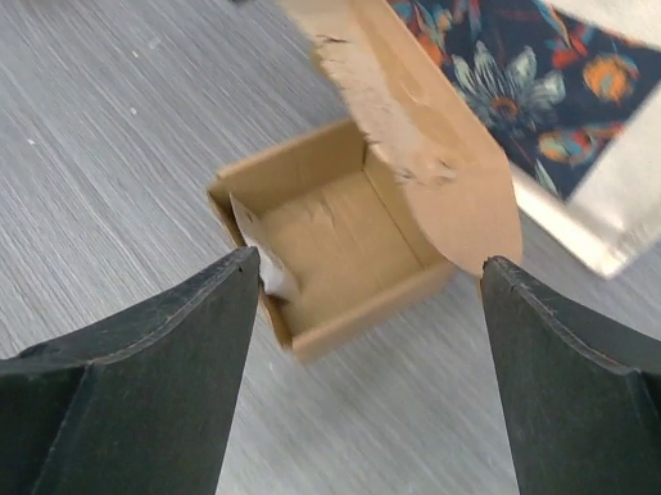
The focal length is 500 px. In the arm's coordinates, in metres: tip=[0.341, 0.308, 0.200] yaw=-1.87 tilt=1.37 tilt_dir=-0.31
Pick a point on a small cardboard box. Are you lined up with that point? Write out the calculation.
Small cardboard box: at (374, 203)
Where the gripper would land, going straight down: (350, 370)
Offset right in the picture ≈ 0.013 m
Offset up in the picture ≈ 0.114 m
Picture right, in the arm's axes = (cos(yaw), sin(yaw)) = (cos(-1.87), sin(-1.87)) = (-0.295, -0.956)
Picture up, in the arm's axes = (-sin(yaw), cos(yaw)) = (0.956, -0.295)
Move = offset right × picture right + offset up × picture up = 0.013 × (-0.295, -0.956) + 0.114 × (0.956, -0.295) = (0.105, -0.046) m
Goal = tip + move = (0.341, 0.308) + (0.105, -0.046) = (0.446, 0.262) m
Distance to move = √(0.105² + (-0.046)²) = 0.115 m
Lined up (within 0.02 m)? 0.115 ≥ 0.02, so no
